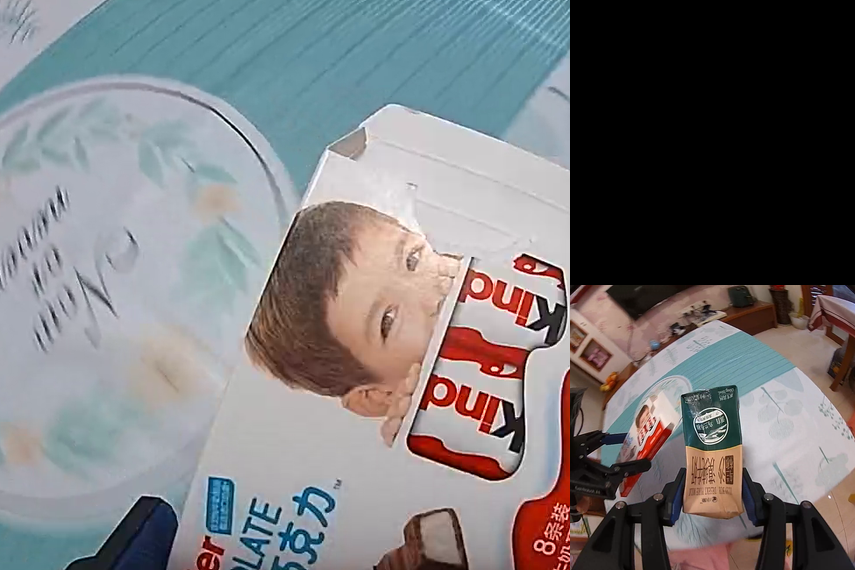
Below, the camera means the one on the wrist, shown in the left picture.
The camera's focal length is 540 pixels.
**Depth to the point at x=446, y=35, please.**
Around 7.7 inches

**Work out how far the point at x=386, y=281 is from the point at x=446, y=35.**
Around 5.9 inches

**From where this photo was taken, how far away is the point at x=386, y=281?**
Around 3.7 inches

**The point at x=310, y=284 is less than 8 inches from camera, true? (yes/no)**
Yes

**Now find how far the point at x=202, y=505 is from the point at x=464, y=325.**
Around 2.2 inches

**How far back from the lens is the point at x=416, y=511?**
Around 3.3 inches

**Looking at this photo, what's the depth of the point at x=202, y=505?**
Around 3.6 inches

**From this vantage point, how far off is the point at x=401, y=347?**
Around 3.6 inches

